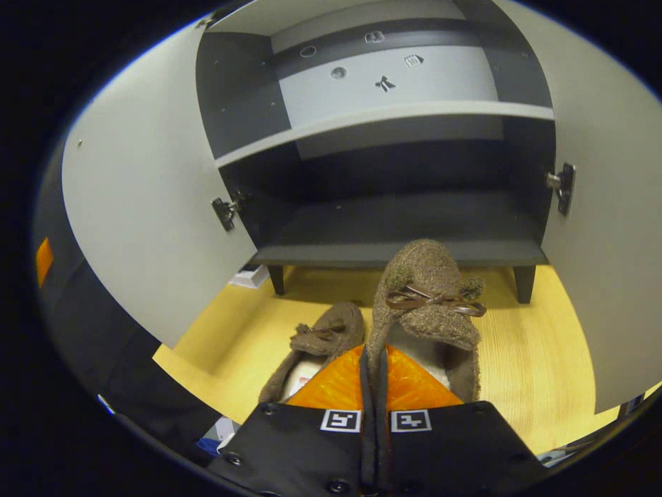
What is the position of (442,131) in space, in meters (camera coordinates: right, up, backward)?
(0.214, 0.277, -0.368)

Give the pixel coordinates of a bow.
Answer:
[425, 297]

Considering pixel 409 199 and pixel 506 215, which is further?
pixel 409 199

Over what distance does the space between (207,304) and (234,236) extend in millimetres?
124

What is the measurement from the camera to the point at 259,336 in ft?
1.15

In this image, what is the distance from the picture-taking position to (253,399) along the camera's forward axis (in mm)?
245

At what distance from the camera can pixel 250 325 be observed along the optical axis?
380mm

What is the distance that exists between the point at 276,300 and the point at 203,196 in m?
0.25

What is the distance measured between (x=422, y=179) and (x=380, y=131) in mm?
155

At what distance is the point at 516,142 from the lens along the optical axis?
24.3 cm

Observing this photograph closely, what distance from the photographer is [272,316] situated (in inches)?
15.16

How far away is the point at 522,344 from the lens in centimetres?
19.2

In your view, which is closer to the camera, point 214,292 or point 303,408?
point 303,408

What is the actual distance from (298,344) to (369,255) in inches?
5.98

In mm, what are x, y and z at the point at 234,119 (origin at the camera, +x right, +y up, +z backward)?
(-202, 277, -349)

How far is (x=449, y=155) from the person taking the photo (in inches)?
15.40

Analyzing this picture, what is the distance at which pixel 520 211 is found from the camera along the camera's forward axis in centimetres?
26.6

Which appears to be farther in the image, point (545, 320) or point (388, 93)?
point (388, 93)
